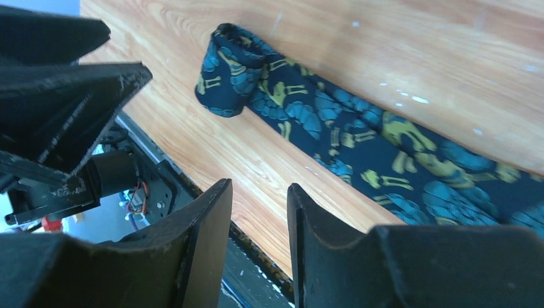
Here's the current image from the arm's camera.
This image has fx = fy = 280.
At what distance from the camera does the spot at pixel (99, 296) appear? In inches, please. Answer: Its depth is about 1.6 inches.
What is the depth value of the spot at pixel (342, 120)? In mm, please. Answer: The depth is 202 millimeters.
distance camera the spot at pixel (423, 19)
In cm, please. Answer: Looks like 17.1 centimeters.
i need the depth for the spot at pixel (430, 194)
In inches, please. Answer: 7.0 inches from the camera.
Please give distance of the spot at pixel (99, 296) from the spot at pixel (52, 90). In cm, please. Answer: About 14.0 centimeters apart.
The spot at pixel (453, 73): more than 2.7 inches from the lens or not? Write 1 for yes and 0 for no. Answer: 1
